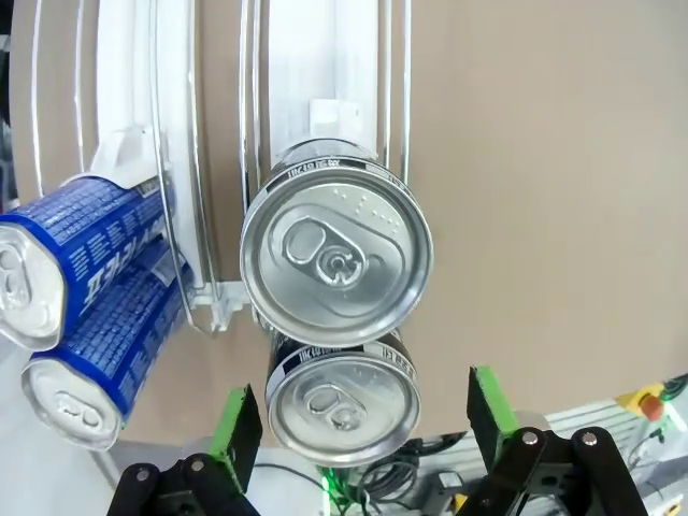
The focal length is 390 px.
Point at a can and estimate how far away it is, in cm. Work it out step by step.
Pixel: (335, 260)
Edges: (282, 331), (388, 171)
Span in the image = √((388 − 282)² + (331 − 171)²) = 192 px
Actual span ≈ 5.6 cm
Distance = focal length × actual span / span in the image = 390 × 5.6 / 192 = 11.4 cm
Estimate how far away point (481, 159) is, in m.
0.246
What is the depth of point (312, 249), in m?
0.108
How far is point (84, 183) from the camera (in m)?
0.150
